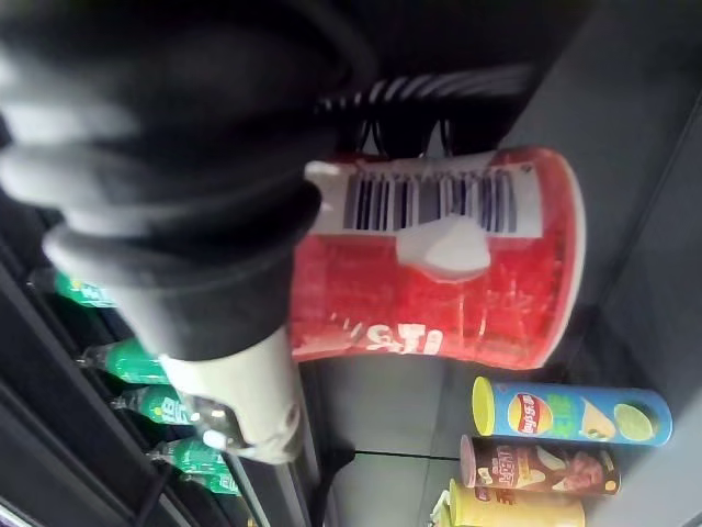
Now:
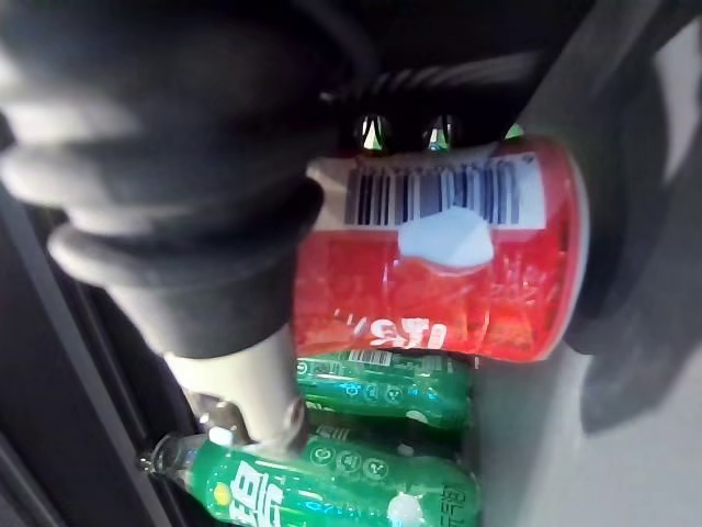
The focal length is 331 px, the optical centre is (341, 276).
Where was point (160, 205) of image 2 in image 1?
on the gripper
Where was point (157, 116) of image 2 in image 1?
on the gripper
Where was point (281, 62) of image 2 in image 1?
on the gripper
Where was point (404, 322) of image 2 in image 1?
moved
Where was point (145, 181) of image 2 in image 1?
on the gripper
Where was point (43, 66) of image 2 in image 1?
on the gripper
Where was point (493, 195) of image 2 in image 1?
moved
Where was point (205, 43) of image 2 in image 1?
on the gripper
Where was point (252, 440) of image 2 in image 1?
on the gripper
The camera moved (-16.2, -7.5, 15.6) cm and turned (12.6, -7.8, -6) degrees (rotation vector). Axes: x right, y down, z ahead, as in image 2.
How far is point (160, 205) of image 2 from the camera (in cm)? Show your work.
Match in image 1: it moves with the camera, so can't triangulate
Estimated depth ≈ 4.8 cm
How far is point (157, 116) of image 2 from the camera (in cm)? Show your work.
Match in image 1: it moves with the camera, so can't triangulate
Estimated depth ≈ 4.2 cm
